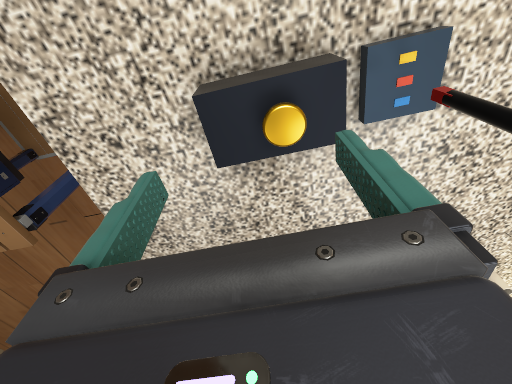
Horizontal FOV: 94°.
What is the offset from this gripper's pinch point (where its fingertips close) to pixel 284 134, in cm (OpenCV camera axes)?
(4.0, -5.1, 13.1)

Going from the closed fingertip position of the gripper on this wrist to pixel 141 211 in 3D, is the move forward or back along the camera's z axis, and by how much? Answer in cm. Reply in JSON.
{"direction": "back", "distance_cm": 2.6}

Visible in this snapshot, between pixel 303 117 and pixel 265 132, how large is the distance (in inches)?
1.81

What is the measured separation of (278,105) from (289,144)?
0.159 ft

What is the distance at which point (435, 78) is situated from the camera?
0.320m

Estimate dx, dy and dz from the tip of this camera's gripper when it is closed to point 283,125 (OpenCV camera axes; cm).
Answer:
(3.8, -6.0, 12.5)

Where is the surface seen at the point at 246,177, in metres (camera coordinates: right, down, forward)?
(-0.017, -0.026, 0.425)

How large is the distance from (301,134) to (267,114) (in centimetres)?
4.7

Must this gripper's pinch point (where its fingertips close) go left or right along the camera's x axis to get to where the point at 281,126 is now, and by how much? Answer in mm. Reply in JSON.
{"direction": "right", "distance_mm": 36}

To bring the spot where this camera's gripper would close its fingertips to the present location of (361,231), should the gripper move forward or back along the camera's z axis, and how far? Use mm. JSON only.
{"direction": "back", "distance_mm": 90}

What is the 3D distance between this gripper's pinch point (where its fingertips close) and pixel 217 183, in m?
0.286

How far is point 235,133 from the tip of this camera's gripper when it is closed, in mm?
171

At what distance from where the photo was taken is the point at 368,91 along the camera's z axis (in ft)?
1.071

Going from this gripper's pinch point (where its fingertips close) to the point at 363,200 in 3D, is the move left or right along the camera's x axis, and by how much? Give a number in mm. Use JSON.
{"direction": "right", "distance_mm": 58}

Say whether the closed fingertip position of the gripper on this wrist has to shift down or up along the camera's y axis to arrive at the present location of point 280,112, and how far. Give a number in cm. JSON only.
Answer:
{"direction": "up", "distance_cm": 7.2}

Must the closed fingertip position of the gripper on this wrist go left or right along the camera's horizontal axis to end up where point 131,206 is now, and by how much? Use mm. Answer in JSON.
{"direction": "left", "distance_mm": 57}

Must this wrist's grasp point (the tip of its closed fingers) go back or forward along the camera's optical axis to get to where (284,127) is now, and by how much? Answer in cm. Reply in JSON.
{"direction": "forward", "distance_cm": 12.6}

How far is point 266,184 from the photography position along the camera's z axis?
43.5 centimetres

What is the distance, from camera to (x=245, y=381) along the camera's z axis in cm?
4.0

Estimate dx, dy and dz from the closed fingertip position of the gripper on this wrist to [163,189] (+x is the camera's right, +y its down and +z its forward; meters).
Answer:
(-0.053, 0.015, 0.002)
